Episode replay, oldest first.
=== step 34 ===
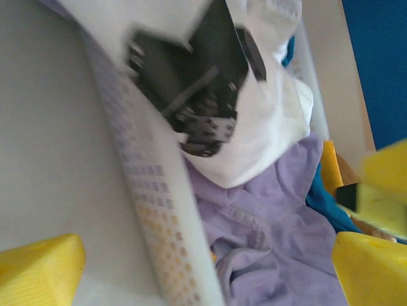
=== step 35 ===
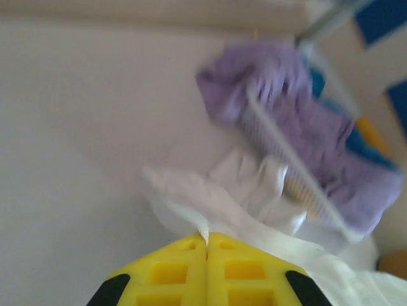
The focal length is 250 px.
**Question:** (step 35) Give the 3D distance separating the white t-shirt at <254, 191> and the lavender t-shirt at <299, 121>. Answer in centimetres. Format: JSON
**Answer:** {"result_cm": 17.3}

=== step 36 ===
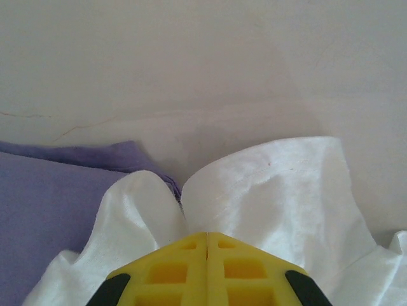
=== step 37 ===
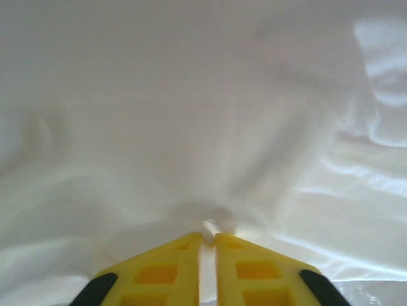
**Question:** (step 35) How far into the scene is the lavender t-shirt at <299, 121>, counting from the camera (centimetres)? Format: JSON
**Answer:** {"result_cm": 51.6}

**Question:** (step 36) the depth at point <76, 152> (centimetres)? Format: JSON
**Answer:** {"result_cm": 15.9}

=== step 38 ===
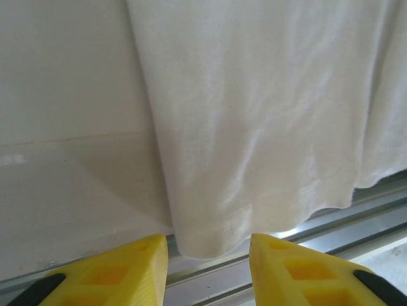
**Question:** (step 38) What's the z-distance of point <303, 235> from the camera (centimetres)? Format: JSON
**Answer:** {"result_cm": 16.1}

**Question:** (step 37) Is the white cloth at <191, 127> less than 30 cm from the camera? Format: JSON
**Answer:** {"result": true}

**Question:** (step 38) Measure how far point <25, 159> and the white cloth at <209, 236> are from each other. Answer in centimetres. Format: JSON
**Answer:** {"result_cm": 8.2}

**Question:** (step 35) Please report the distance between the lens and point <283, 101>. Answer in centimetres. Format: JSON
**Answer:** {"result_cm": 50.1}

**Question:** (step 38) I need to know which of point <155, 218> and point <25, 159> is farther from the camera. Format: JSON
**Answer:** {"result": "point <155, 218>"}

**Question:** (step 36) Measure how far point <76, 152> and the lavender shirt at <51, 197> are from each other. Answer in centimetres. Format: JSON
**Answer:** {"result_cm": 3.2}

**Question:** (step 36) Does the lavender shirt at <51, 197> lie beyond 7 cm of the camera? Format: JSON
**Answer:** {"result": true}

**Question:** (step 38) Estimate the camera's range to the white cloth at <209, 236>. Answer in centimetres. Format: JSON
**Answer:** {"result_cm": 12.0}

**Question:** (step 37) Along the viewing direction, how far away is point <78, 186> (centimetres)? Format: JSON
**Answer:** {"result_cm": 12.3}

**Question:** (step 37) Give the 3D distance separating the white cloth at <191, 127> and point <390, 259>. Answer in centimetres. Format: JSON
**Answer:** {"result_cm": 20.8}

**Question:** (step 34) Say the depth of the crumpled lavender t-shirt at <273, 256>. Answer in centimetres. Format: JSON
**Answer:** {"result_cm": 22.4}

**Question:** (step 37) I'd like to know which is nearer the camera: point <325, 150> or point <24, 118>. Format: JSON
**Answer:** {"result": "point <24, 118>"}

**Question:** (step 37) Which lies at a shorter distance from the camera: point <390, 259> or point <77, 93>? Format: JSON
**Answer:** {"result": "point <77, 93>"}

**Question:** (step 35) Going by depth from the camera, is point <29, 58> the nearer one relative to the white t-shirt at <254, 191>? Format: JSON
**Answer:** {"result": true}

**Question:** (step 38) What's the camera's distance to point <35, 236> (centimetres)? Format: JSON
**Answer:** {"result_cm": 9.6}

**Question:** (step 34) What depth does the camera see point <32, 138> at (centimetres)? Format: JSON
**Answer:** {"result_cm": 16.4}

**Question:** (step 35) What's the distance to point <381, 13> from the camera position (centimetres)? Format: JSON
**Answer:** {"result_cm": 57.8}

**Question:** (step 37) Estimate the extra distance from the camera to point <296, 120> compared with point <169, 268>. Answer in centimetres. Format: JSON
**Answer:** {"result_cm": 5.7}

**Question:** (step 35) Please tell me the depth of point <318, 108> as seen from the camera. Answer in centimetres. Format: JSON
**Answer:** {"result_cm": 53.5}

